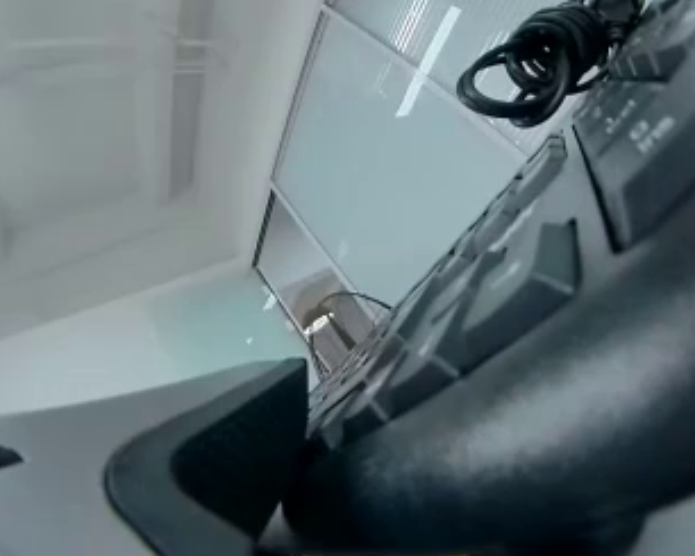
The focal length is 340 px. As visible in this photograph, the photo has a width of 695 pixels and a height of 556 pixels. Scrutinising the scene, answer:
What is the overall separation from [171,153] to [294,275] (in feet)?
4.726

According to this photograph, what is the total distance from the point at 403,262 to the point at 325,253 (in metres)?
0.506

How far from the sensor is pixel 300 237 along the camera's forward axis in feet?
6.575

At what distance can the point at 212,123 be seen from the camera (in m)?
2.235

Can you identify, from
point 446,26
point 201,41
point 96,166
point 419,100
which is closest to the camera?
point 446,26

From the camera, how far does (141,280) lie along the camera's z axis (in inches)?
96.13

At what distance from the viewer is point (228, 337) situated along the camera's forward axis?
2.282m

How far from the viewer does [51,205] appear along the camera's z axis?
2.161 m

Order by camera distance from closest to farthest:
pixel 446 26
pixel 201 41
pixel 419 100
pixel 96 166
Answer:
pixel 446 26
pixel 419 100
pixel 201 41
pixel 96 166

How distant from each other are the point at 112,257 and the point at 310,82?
2.124m

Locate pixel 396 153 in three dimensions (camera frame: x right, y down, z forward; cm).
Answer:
(18.5, -47.1, 123.6)

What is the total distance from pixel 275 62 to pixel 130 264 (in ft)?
6.340

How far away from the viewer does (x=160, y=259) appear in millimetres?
2571

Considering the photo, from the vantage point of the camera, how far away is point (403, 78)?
3.529 feet

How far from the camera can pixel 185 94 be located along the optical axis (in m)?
2.137

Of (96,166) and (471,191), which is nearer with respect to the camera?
(471,191)

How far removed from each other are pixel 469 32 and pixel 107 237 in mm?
2898

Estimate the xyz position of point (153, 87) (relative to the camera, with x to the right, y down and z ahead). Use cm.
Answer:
(-132.8, -120.8, 191.2)

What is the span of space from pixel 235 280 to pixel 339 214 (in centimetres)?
122.1

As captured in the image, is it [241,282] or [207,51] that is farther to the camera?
[241,282]

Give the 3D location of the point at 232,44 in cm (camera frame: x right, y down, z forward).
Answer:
(-72.2, -137.1, 172.1)

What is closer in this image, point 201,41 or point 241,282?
point 201,41

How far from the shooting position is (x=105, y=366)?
1.940 meters
